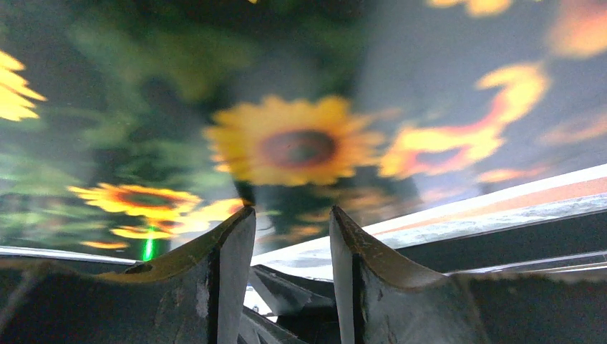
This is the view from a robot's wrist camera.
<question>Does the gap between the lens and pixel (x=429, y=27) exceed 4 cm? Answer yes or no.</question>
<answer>Yes.</answer>
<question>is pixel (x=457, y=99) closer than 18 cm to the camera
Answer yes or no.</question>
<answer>Yes.</answer>
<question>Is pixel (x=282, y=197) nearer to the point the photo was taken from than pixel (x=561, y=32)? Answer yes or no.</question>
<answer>No.</answer>
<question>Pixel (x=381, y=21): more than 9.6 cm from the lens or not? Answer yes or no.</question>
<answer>No.</answer>
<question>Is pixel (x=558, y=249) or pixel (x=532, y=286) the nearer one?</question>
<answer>Pixel (x=532, y=286).</answer>
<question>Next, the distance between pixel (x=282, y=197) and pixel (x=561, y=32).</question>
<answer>10.8 cm.</answer>
